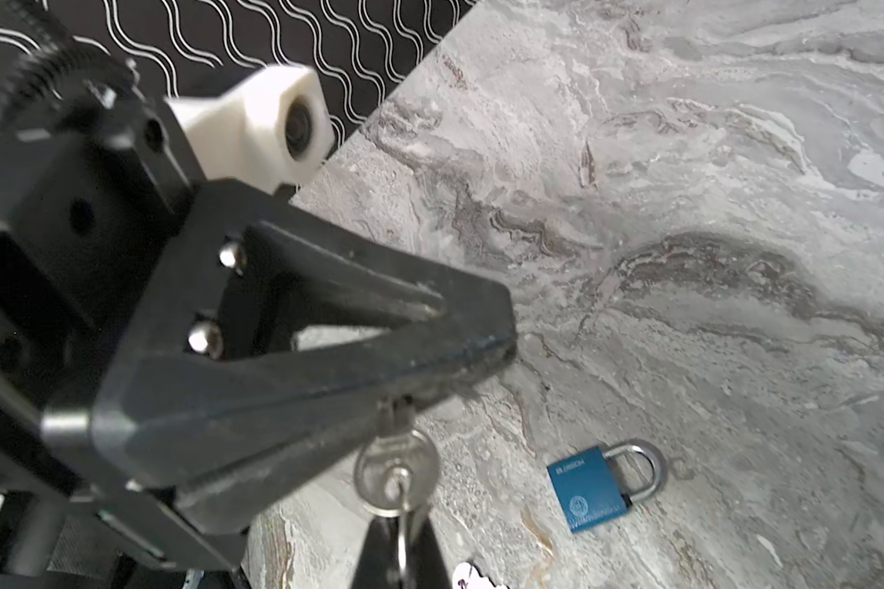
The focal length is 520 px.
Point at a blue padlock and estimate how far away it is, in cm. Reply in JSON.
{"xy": [591, 499], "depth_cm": 29.8}
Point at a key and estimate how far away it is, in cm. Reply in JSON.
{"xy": [473, 585], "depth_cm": 31.2}
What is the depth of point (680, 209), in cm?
39.1
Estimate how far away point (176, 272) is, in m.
0.112
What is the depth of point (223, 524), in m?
0.118
